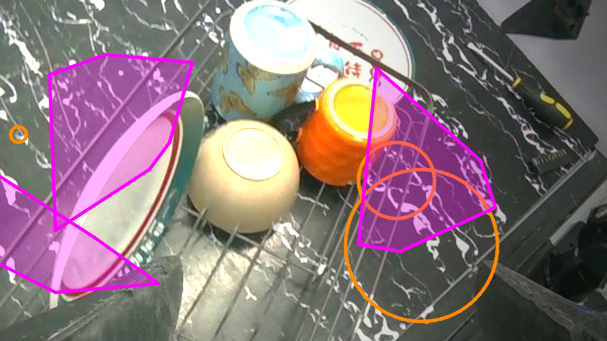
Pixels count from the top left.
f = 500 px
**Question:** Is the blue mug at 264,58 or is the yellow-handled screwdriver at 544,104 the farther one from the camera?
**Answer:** the yellow-handled screwdriver

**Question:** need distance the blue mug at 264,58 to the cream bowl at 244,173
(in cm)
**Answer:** 10.4 cm

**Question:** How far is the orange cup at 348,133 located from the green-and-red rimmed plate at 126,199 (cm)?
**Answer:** 20.8 cm

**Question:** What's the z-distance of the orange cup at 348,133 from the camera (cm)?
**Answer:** 47.8 cm

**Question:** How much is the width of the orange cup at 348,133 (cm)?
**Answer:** 8.3 cm

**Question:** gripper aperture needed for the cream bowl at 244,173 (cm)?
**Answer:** 9.8 cm

